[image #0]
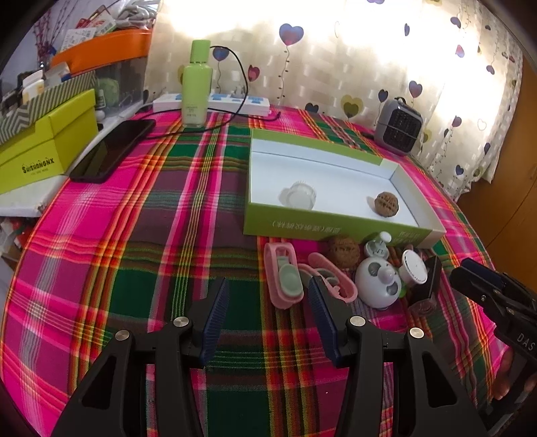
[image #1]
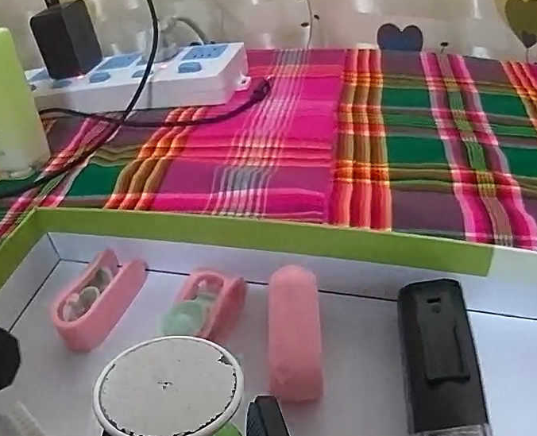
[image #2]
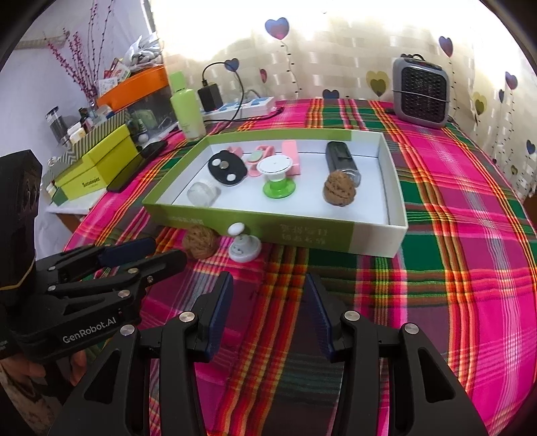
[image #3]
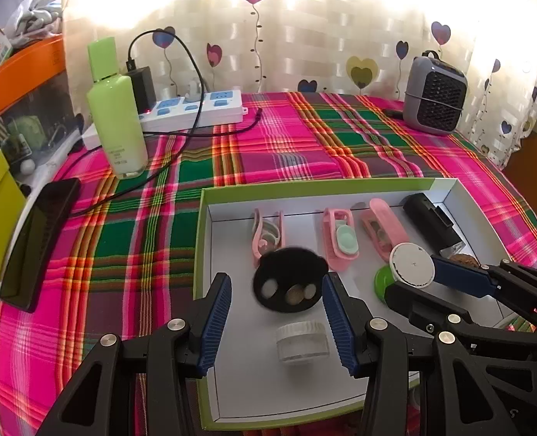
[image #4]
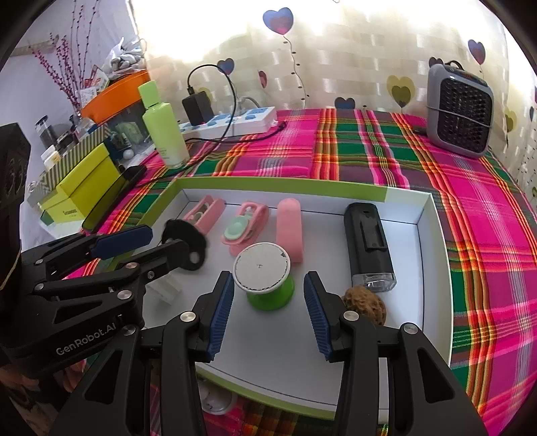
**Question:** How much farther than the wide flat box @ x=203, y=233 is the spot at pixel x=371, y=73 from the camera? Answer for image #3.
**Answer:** I'd say 0.264 metres.

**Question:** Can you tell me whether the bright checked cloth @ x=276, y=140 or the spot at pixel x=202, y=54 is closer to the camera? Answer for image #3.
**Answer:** The bright checked cloth @ x=276, y=140, it seems.

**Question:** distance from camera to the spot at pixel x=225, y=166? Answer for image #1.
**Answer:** Depth: 0.288 metres.

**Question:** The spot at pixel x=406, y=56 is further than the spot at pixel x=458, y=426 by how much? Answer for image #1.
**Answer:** That's about 0.284 metres.

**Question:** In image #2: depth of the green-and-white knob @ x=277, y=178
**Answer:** It's 0.190 metres away.

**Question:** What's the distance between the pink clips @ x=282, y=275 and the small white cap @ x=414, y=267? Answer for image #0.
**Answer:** Somewhere around 0.115 metres.

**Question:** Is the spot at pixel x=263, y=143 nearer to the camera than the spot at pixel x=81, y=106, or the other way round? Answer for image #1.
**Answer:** The spot at pixel x=263, y=143 is nearer.

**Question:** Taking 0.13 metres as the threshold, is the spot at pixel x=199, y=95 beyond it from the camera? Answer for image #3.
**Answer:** Yes.

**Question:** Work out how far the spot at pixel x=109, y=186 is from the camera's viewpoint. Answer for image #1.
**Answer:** 0.288 metres.

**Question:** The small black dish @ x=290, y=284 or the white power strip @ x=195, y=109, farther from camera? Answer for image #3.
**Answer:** Looks like the white power strip.

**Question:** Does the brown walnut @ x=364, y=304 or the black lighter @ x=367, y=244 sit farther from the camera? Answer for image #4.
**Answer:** That's the black lighter.

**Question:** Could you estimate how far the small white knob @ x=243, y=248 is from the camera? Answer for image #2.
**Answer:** I'd estimate 0.151 metres.

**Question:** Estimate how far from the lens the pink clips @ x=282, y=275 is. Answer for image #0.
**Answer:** It's about 0.129 metres away.

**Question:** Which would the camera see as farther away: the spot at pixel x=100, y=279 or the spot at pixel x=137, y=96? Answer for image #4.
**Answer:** The spot at pixel x=137, y=96 is further.

